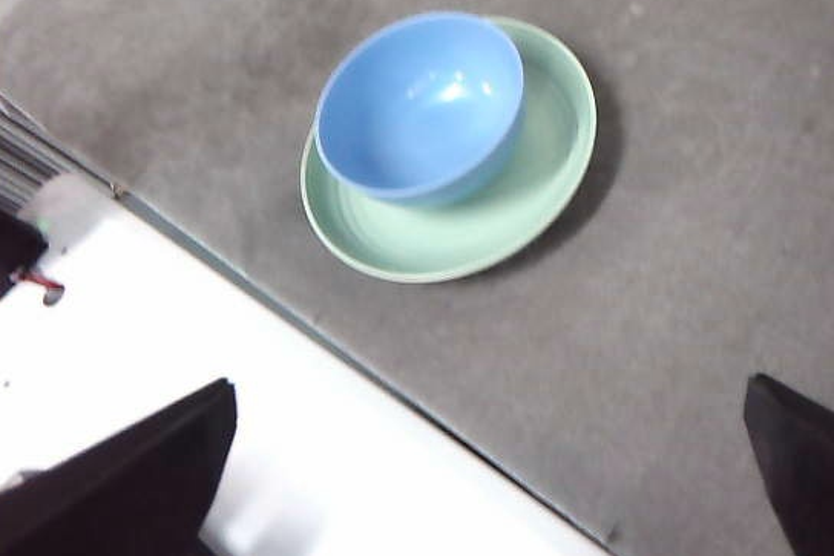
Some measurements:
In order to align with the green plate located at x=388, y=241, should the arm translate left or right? Left
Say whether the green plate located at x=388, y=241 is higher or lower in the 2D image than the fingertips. Higher
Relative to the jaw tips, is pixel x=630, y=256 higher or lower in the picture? Higher
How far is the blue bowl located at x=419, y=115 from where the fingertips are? 36.4 cm
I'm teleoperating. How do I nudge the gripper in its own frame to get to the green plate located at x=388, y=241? Left: 6.5 cm, down: 9.3 cm and forward: 30.5 cm
